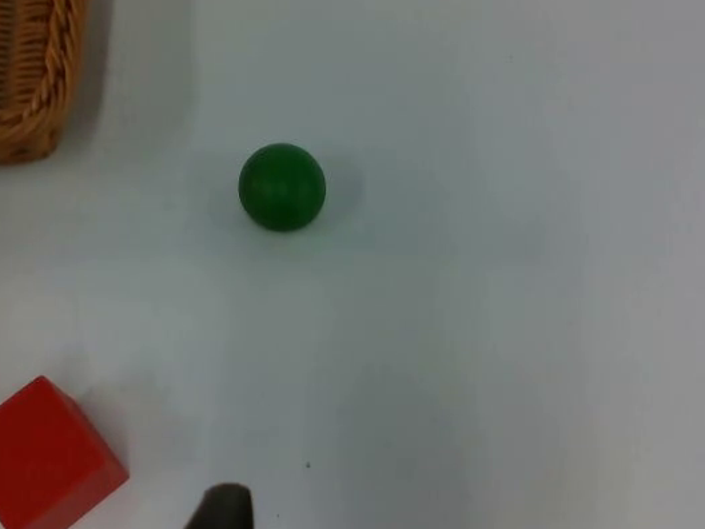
Exceeds 2cm in width: the green ball near (282, 186)?
yes
Identify whichever of the green ball near (282, 186) and the red cube near (40, 457) lies farther from the camera.
green ball
The red cube near (40, 457) and the green ball near (282, 186): distance? I need it in cm.
16.8
